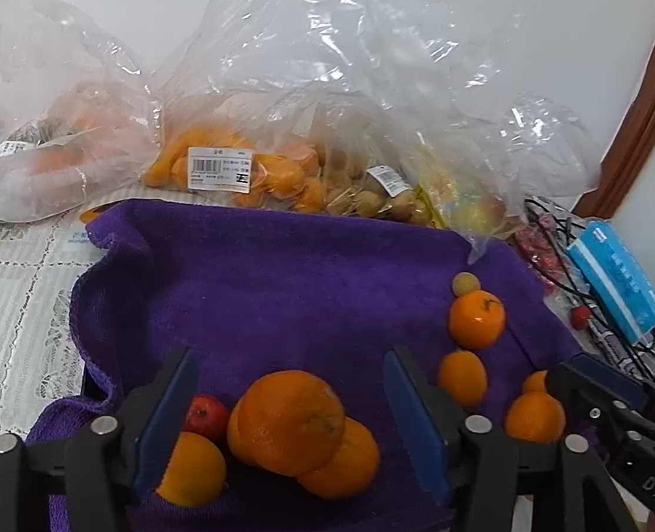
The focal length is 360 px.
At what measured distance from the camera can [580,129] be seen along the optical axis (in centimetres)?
15.7

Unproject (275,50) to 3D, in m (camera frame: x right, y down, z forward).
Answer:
(-0.021, -0.096, 0.139)

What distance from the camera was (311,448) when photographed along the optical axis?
0.123 metres

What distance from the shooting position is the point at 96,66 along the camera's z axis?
0.142 m

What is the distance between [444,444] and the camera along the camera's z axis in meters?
0.071

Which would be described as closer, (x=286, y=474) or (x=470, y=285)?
(x=286, y=474)

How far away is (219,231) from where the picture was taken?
0.777 ft

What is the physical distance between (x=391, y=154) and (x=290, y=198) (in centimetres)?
9.9

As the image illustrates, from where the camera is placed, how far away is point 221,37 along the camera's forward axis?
0.541ft

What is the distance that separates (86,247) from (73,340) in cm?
11.8

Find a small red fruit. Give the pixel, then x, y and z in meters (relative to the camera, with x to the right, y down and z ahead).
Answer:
(207, 418), at (-0.053, 0.070, 0.147)

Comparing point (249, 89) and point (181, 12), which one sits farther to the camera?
point (181, 12)

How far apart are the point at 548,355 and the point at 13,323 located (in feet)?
1.266

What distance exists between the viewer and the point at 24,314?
0.539 ft

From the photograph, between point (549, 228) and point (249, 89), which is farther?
point (549, 228)

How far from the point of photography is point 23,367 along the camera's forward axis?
143 millimetres

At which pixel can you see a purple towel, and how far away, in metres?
[297,277], 0.258 metres

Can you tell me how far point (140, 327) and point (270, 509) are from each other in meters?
0.122

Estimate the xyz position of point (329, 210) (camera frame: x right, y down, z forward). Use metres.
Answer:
(0.002, -0.049, 0.318)

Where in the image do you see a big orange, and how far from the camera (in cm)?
(291, 421), 12.2 cm
